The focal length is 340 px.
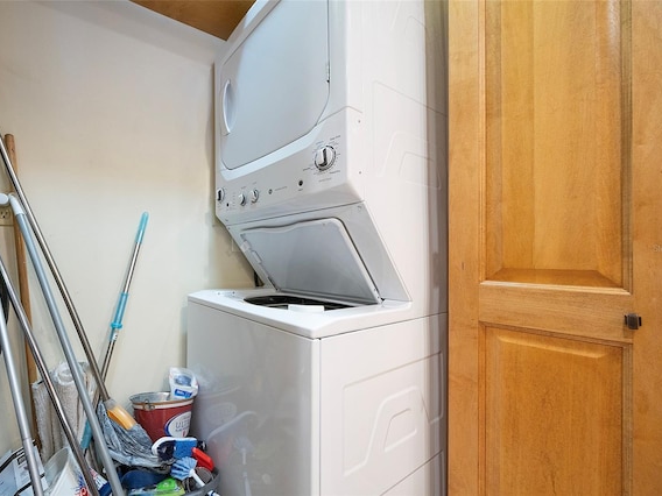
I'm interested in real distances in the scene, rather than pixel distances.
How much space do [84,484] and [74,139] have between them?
1407mm

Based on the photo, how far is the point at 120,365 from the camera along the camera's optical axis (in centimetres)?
163

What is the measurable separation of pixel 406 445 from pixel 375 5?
1.47 meters

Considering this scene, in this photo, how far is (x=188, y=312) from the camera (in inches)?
64.7

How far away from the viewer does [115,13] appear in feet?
5.38

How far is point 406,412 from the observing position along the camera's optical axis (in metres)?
1.18

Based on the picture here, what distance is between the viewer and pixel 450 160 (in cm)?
116

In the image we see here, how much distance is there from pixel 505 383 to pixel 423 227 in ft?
1.87

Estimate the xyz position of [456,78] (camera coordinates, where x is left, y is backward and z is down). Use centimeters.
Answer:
(-41, -113, -56)

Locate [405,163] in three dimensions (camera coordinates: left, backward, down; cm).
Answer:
(-26, -122, -30)

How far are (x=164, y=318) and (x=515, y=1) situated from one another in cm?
193

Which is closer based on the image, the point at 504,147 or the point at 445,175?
the point at 504,147

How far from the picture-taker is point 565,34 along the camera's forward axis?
3.07 ft

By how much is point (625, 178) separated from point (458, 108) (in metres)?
0.50

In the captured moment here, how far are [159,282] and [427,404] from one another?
1394mm

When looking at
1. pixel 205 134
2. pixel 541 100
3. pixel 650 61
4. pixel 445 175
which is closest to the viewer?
pixel 650 61

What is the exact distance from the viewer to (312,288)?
1.66m

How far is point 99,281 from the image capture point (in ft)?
5.19

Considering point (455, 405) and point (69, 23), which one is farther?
point (69, 23)

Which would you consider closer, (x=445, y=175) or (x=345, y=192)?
(x=345, y=192)

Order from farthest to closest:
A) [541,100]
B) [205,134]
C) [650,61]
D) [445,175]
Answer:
1. [205,134]
2. [445,175]
3. [541,100]
4. [650,61]

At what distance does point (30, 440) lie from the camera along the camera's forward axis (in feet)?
3.40

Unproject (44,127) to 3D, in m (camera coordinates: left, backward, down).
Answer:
(1.26, -1.47, -0.53)
